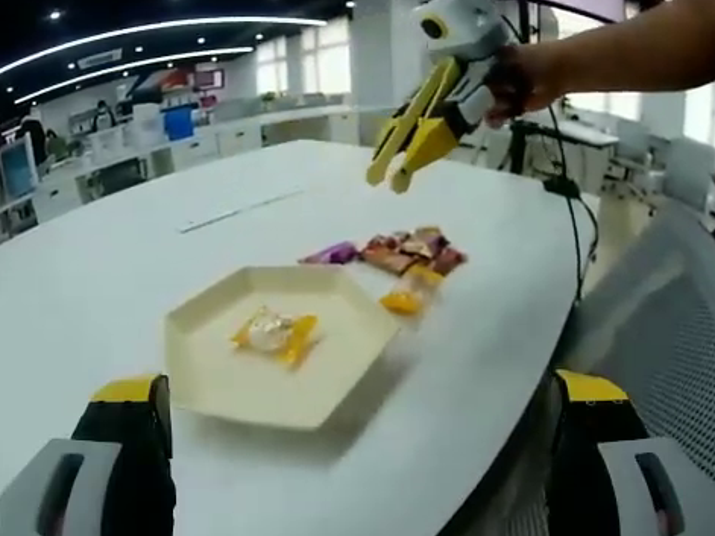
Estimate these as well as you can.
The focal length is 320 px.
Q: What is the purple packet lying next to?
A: It is lying next to the pile of reddish wrapped packets on the table.
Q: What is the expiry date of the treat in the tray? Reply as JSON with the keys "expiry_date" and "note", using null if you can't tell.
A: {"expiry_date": null, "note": "The expiry date can't be told from this photo."}
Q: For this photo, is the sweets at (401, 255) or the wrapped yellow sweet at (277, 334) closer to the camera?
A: The wrapped yellow sweet.
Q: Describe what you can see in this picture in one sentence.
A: A white table in a bright lab-like room holds a cream hexagonal tray with a wrapped sweet in it and a small pile of colourful wrapped snacks, while a person's arm holds a grey and yellow gripper above the table.
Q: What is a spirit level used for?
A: A spirit level is used to check whether a surface is perfectly horizontal or vertical.
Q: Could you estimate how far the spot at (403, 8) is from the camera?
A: 3.307 meters.
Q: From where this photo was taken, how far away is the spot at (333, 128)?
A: 3.098 meters.
